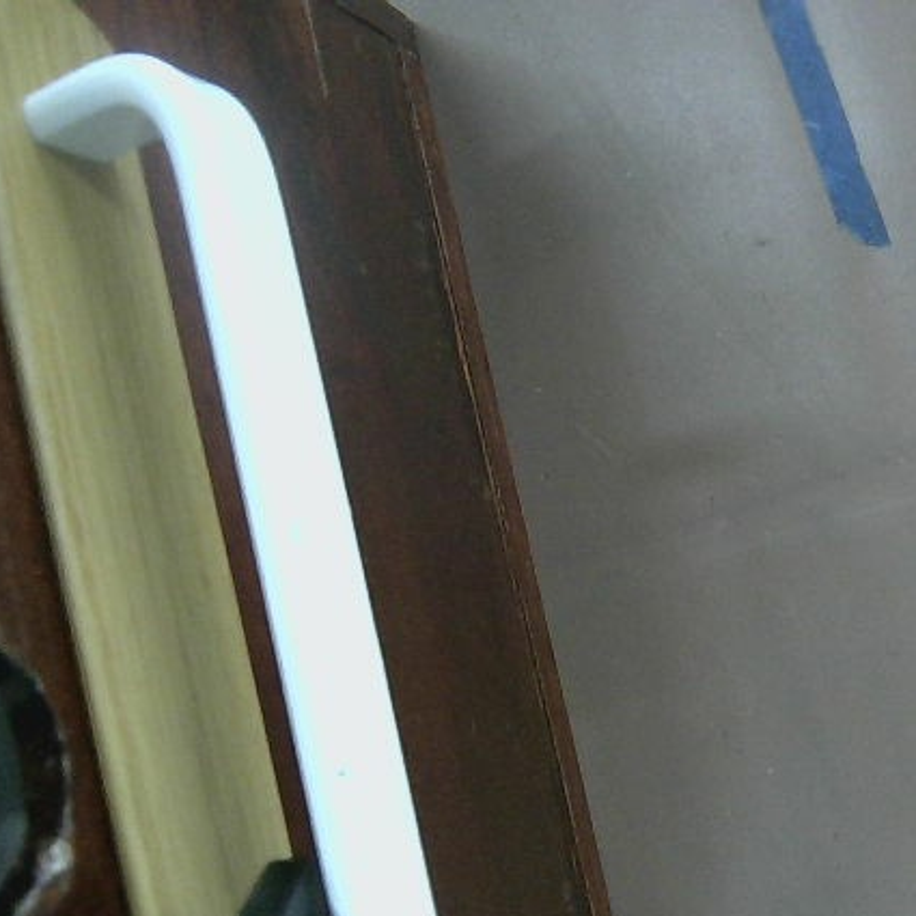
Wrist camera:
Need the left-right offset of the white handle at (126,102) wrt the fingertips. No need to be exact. Left: 7 centimetres
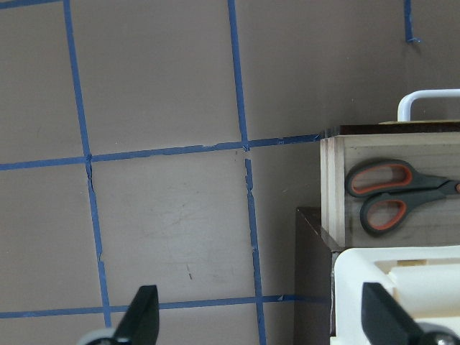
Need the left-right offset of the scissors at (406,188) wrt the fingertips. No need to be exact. Right: 18 centimetres
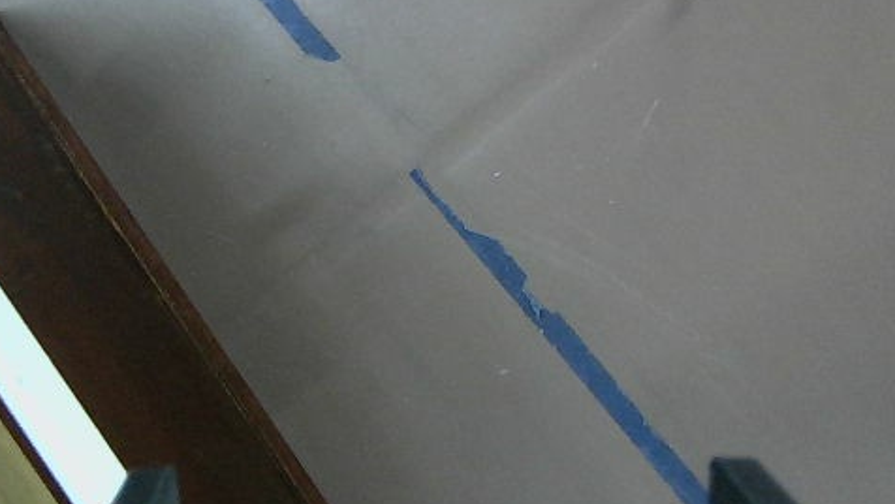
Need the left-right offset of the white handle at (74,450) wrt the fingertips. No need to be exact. Left: 8 centimetres
